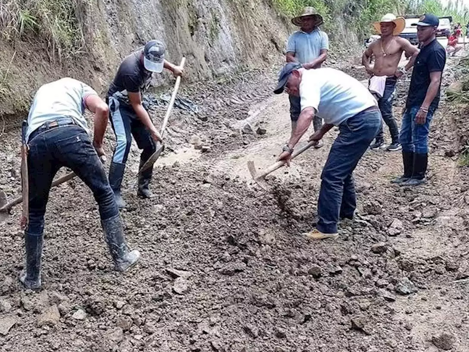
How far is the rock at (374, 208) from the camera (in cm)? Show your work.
Opposite edges: (363, 207), (383, 207)
Actual span: about 17.6 cm
Span in the image = 383 - 363 = 20 px
Focal length: about 510 px
Depth = focal length * actual span / span in the image = 510 * 17.6 / 20 = 448.8 cm
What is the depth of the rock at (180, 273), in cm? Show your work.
Opposite edges: (165, 270), (191, 274)
Actual span: about 18.9 cm
Span in the image = sqrt((191 - 165)^2 + (274 - 270)^2) = 26 px
Depth = focal length * actual span / span in the image = 510 * 18.9 / 26 = 370.7 cm
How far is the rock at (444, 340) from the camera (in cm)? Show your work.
Opposite edges: (431, 340), (455, 340)
Actual span: about 13.5 cm
Span in the image = 455 - 431 = 24 px
Depth = focal length * actual span / span in the image = 510 * 13.5 / 24 = 286.9 cm
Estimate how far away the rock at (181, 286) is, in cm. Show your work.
Opposite edges: (184, 278), (177, 293)
Actual span: about 11.4 cm
Span in the image = sqrt((184 - 177)^2 + (293 - 278)^2) = 17 px
Depth = focal length * actual span / span in the image = 510 * 11.4 / 17 = 342.0 cm
